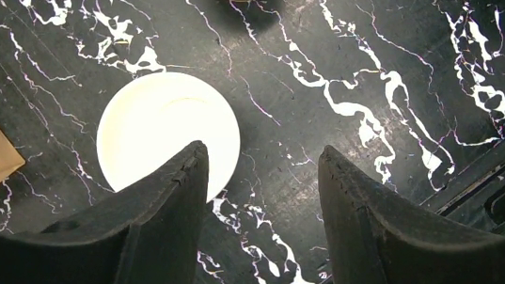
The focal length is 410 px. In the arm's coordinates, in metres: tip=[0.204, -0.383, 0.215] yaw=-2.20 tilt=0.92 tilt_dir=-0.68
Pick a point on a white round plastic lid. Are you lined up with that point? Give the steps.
White round plastic lid: at (165, 111)
Where the gripper would land if lowered vertically: (250, 134)
Gap right in the picture ≈ -0.055 m
Gap up in the picture ≈ 0.017 m
Picture right, in the arm's axes = (cos(yaw), sin(yaw)) = (cos(-2.20), sin(-2.20)) = (-0.589, -0.808)
Picture up, in the arm's axes = (-sin(yaw), cos(yaw)) = (0.808, -0.589)
Move = gap right · picture right + gap up · picture up = -0.055 · (-0.589, -0.808) + 0.017 · (0.808, -0.589) = (0.046, 0.034) m
Goal = tip + move = (0.204, -0.383) + (0.046, 0.034) = (0.250, -0.349) m
Length of the move = √(0.046² + 0.034²) = 0.057 m
Lined up (within 0.02 m)? 0.057 ≥ 0.02, so no
